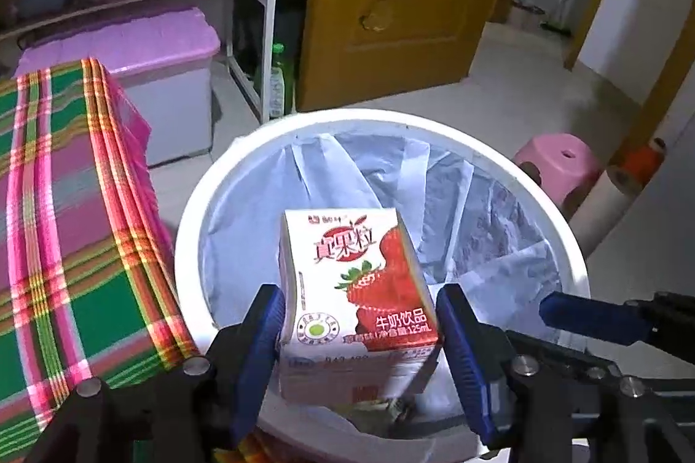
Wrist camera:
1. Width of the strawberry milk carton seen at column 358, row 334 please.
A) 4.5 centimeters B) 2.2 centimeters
A
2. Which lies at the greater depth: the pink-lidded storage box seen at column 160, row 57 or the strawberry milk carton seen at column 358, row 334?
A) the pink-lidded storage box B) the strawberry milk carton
A
